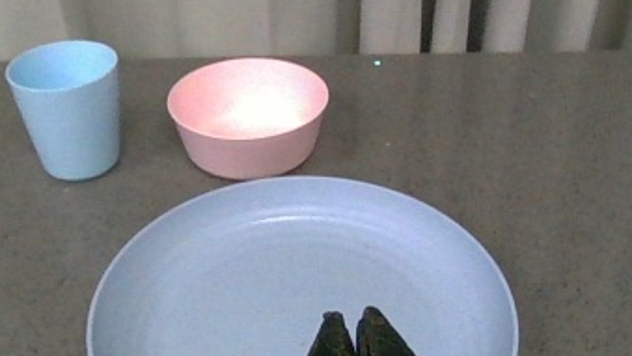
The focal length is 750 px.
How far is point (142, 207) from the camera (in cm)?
50.8
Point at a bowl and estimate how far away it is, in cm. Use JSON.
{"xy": [247, 116], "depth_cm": 58.6}
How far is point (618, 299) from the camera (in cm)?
42.8
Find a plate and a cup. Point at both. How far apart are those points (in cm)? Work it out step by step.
Plate: pixel (209, 304), depth ≈ 42.0 cm
Cup: pixel (60, 122), depth ≈ 49.7 cm
Gap in the image plane ≈ 15.3 cm
Depth gap = 49.7 - 42.0 = 7.7 cm
Straight-line distance = √(gap in the image plane² + depth gap²) = √(15.3² + 7.7²) = 17.1 cm
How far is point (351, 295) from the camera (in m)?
0.42
